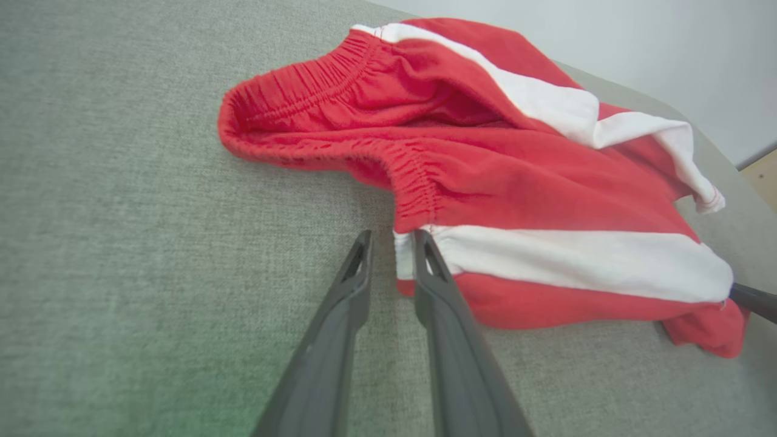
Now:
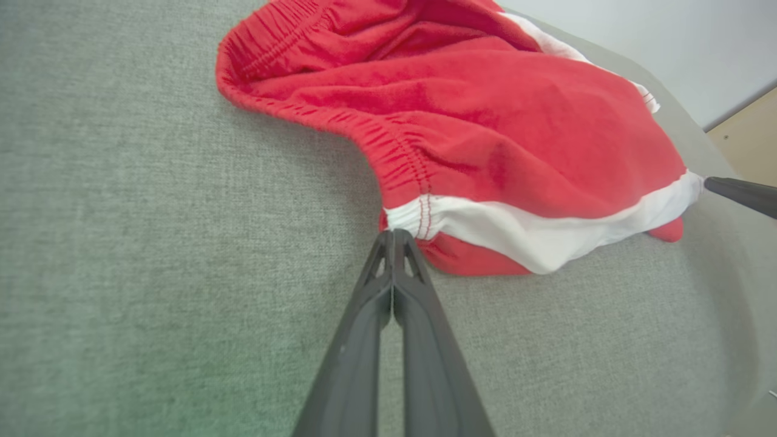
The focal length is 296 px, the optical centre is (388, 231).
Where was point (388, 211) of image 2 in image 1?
moved
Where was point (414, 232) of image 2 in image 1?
hidden
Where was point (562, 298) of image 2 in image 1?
[618, 389]
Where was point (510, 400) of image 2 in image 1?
out of view
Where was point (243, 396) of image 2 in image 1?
out of view
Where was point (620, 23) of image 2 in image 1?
[653, 66]
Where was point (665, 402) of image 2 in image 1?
out of view
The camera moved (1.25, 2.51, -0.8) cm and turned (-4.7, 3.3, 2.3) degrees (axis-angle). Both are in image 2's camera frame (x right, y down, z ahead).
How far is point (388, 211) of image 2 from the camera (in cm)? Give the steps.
In image 1: it moved, so can't triangulate
Estimated depth ≈ 11.1 cm
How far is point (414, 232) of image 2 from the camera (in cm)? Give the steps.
In image 1: hidden, so can't triangulate
Estimated depth ≈ 11.5 cm
